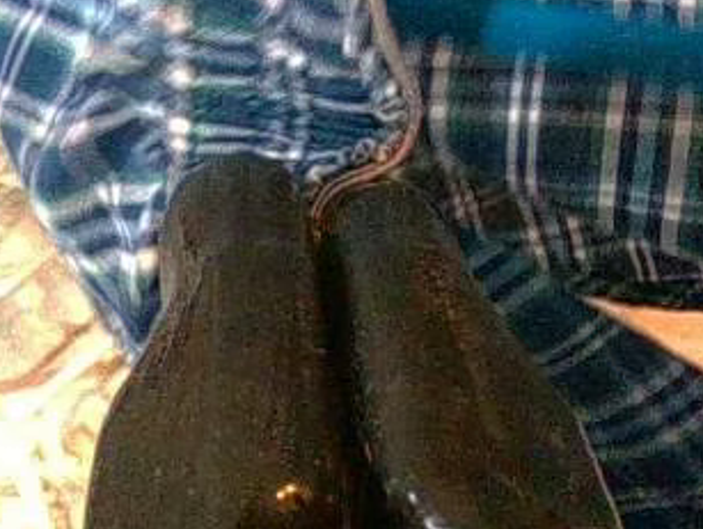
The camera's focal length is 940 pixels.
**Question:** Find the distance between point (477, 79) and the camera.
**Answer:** Approximately 13.7 centimeters.

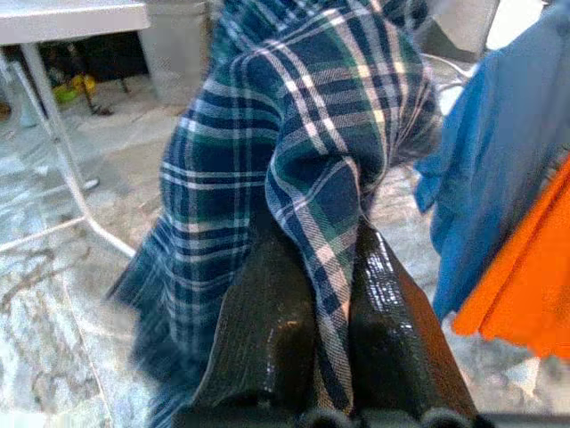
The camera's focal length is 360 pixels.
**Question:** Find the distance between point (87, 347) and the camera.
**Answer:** Approximately 91.1 centimeters.

